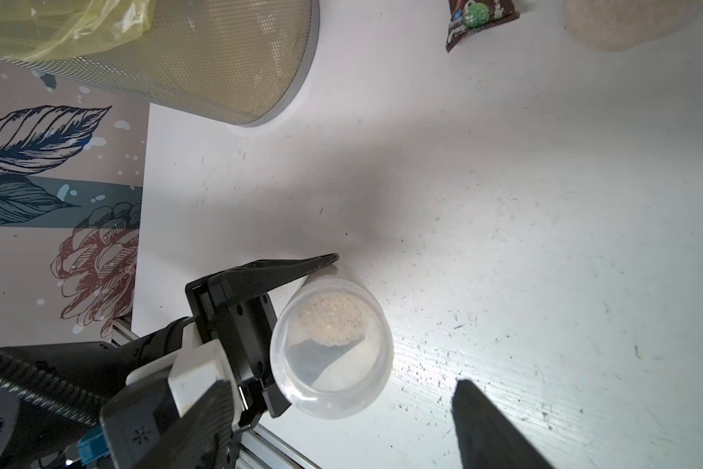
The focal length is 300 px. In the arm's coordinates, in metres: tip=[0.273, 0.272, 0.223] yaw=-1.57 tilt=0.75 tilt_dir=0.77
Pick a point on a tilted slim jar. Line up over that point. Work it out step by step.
Tilted slim jar: at (332, 350)
Going straight down, the gripper lands at: (468, 296)
Gap right in the picture: about -0.029 m
Gap up in the picture: about -0.002 m
Picture right, in the arm's axes = (cos(yaw), sin(yaw)) = (cos(-1.57), sin(-1.57)) = (0.001, -1.000)
Picture up, in the arm's axes = (-sin(yaw), cos(yaw)) = (1.000, 0.001)
Move = gap right * picture right + gap up * picture up = -0.029 * (0.001, -1.000) + (-0.002) * (1.000, 0.001) = (-0.002, 0.029) m
Target = tip + move = (0.273, 0.272) + (-0.002, 0.029) = (0.271, 0.301) m
Distance to move = sqrt((-0.002)^2 + 0.029^2) = 0.029 m
Lined up before the move (within 0.02 m)? 0.029 >= 0.02, so no
